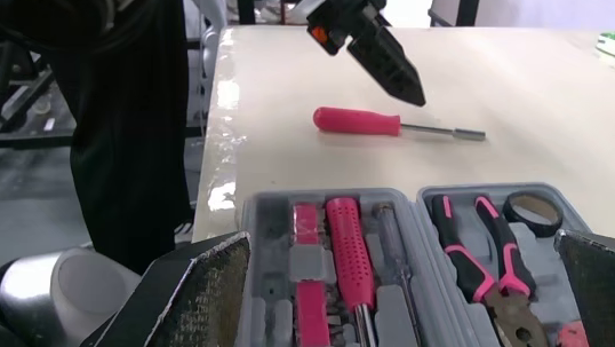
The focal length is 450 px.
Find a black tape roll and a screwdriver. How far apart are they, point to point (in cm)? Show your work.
Black tape roll: pixel (537, 204), depth ≈ 34.1 cm
Screwdriver: pixel (332, 120), depth ≈ 43.6 cm
Difference across the image ≈ 18.5 cm
Depth difference = 43.6 − 34.1 = 9.5 cm
Distance = √(difference across the image² + depth difference²) = √(18.5² + 9.5²) = 20.8 cm
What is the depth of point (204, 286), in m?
0.074
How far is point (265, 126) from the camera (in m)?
0.451
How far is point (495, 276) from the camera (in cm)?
29.0
